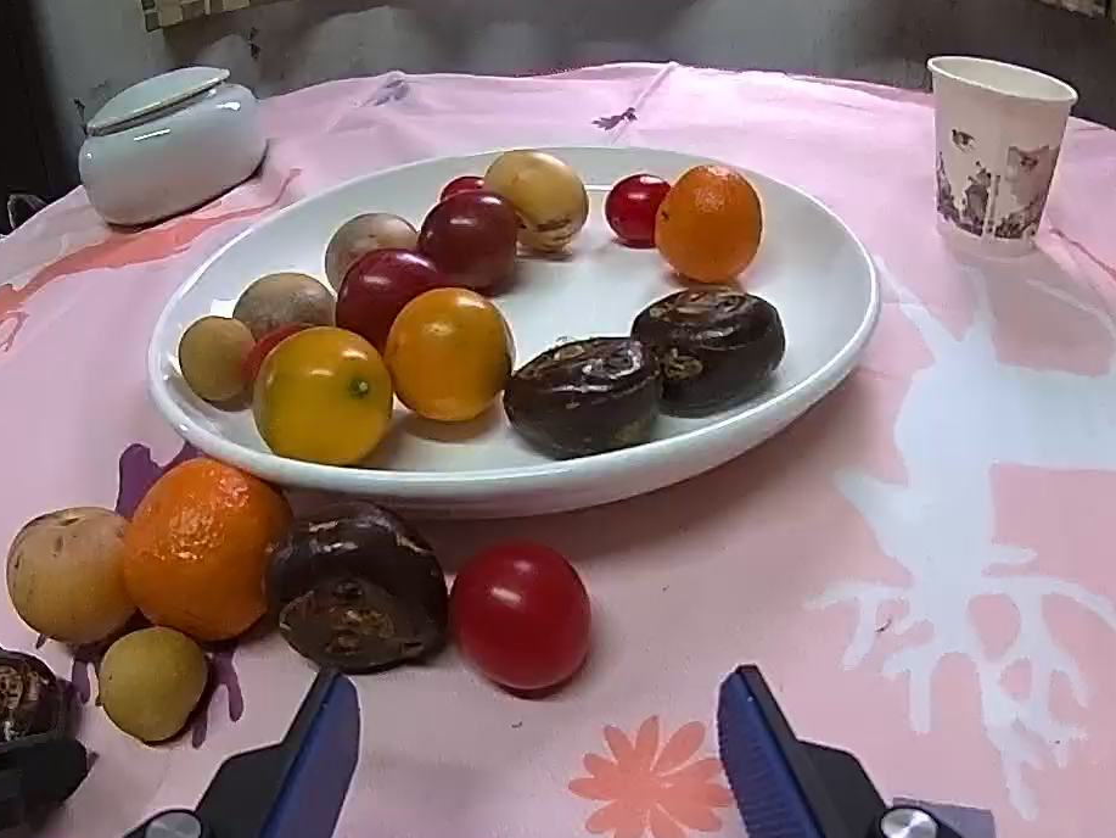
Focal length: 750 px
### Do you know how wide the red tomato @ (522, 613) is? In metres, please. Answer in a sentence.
The real-world width of the red tomato @ (522, 613) is close to 0.029 m.

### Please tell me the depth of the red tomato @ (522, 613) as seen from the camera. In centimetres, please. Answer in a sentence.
The camera is separated from the red tomato @ (522, 613) by 15.4 cm.

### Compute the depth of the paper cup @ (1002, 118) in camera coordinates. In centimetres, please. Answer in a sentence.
Looking through the camera, the paper cup @ (1002, 118) is about 24.3 cm away.

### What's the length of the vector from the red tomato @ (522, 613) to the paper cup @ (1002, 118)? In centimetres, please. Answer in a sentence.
The 3D distance between the red tomato @ (522, 613) and the paper cup @ (1002, 118) comes to 28.4 cm.

